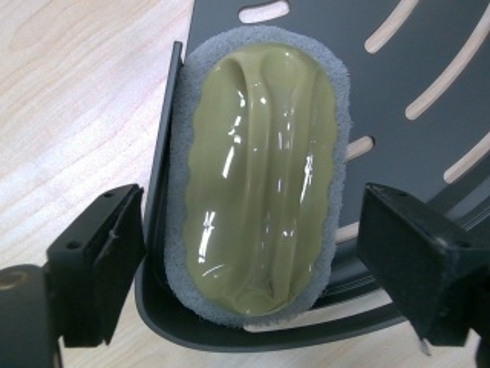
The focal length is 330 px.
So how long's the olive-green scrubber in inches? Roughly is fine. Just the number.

5

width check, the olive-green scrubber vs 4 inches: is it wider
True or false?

False.

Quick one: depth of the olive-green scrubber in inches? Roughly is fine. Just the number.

5

